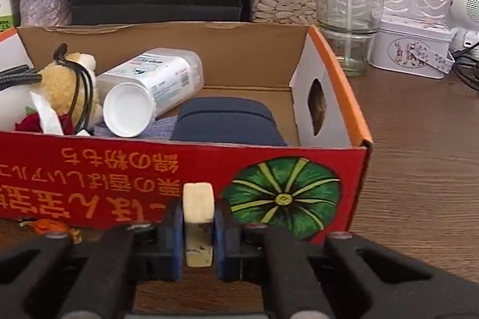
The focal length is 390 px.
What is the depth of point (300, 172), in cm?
17.1
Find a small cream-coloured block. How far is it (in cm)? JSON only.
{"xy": [198, 203], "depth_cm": 12.0}
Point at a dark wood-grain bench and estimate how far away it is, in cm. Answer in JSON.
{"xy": [458, 198], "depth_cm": 22.8}
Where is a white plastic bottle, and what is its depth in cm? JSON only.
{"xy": [152, 83], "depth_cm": 31.8}
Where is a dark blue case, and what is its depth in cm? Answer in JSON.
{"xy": [223, 122], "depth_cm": 24.4}
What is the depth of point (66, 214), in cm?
20.9
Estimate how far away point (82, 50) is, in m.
0.41
